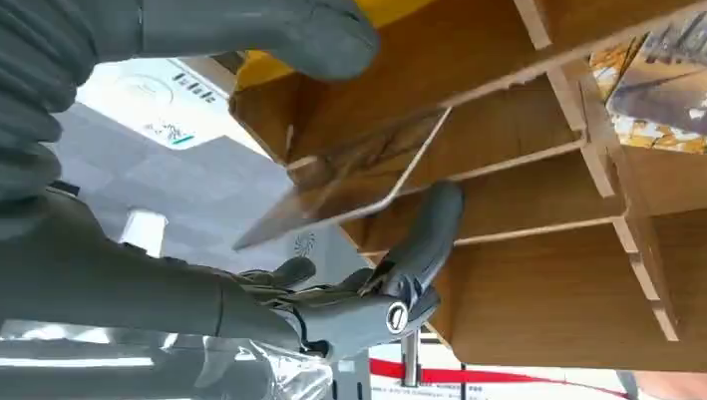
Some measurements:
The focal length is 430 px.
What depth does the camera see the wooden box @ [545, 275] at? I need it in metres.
It's 0.201 m away.
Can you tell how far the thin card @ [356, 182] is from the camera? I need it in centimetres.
About 11.3 cm.
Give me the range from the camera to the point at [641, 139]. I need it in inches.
Looks like 6.1 in.
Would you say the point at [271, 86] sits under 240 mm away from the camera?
yes
